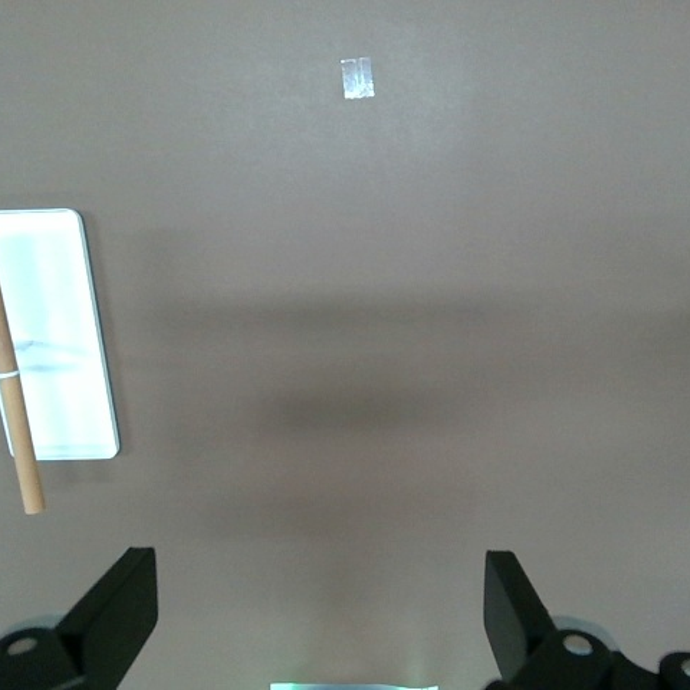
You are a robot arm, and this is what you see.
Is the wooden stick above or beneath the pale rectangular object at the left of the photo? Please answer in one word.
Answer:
Above
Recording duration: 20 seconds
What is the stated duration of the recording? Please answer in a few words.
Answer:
20 seconds
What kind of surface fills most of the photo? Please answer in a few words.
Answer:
A plain grey-brown surface
Would the white tray at <55, 288> remain out ahead of the end effector after it moves 20 cm forward?
Answer:
yes
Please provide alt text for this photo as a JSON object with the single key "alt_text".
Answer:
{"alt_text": "View between two black gripper fingers of a plain surface with a pale rounded rectangular object, a wooden stick and a small shiny patch."}
Gripper-to-white tray at <55, 288> alignment offset, please. I need it in centimeters.
Answer:
left by 26.6 / up by 8.9
